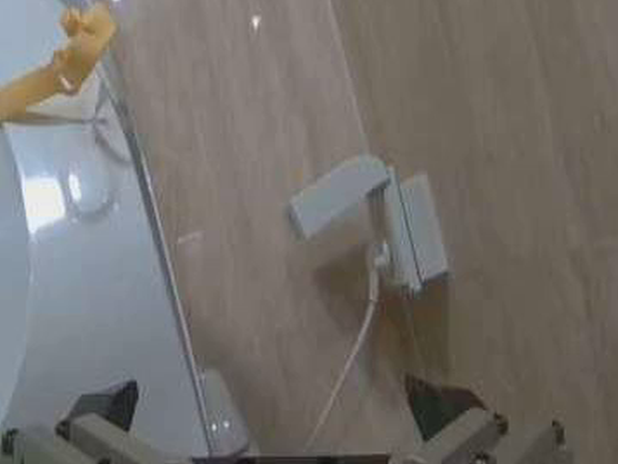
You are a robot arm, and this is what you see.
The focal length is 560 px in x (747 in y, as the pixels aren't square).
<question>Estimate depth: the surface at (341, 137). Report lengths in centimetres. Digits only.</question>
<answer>78.9</answer>
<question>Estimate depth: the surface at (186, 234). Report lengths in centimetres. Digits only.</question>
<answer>74.5</answer>
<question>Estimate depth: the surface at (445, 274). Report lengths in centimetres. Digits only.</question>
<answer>63.4</answer>
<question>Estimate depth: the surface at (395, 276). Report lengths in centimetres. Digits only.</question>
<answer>66.5</answer>
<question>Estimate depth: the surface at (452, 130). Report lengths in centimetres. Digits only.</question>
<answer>55.9</answer>
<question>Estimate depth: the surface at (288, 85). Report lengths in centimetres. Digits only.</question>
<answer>79.0</answer>
